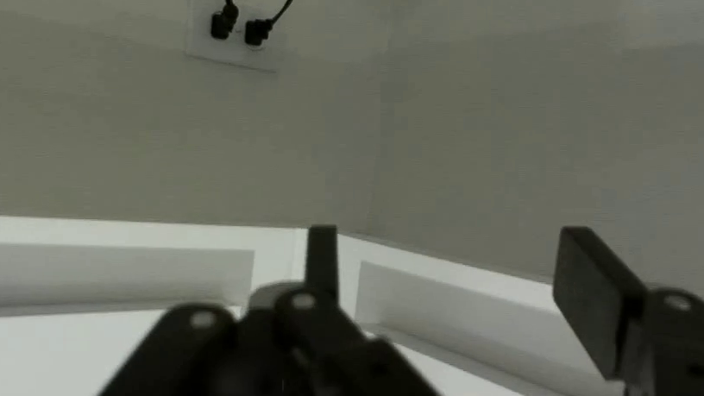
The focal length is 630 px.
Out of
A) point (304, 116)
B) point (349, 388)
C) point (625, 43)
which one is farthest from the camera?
point (304, 116)

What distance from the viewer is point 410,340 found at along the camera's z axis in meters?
0.33

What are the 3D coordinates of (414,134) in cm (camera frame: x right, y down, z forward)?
(7.4, -7.6, 75.6)

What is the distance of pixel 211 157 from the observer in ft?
2.18

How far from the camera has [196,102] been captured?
0.65 m

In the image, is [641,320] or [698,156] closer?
[641,320]

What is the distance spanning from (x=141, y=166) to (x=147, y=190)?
0.082ft

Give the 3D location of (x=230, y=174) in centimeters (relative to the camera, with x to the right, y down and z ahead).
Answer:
(-13.2, -2.5, 68.1)

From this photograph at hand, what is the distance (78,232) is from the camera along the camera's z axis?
29.9 cm

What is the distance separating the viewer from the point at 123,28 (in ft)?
1.95

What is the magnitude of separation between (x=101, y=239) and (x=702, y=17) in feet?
1.61

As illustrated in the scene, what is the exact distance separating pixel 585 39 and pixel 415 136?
223mm

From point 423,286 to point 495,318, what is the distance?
46 mm

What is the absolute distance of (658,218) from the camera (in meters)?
0.54

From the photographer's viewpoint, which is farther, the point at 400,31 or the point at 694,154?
the point at 400,31

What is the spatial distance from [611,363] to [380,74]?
67.9 cm

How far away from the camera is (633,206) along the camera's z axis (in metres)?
0.56

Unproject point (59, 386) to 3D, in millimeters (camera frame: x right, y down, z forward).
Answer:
(-136, 88, 290)

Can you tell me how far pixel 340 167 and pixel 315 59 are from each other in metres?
0.13

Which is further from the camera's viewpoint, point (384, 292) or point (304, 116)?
point (304, 116)

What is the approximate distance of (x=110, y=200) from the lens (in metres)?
0.60

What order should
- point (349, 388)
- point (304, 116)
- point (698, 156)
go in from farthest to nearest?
point (304, 116)
point (698, 156)
point (349, 388)

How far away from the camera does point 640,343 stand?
0.381ft
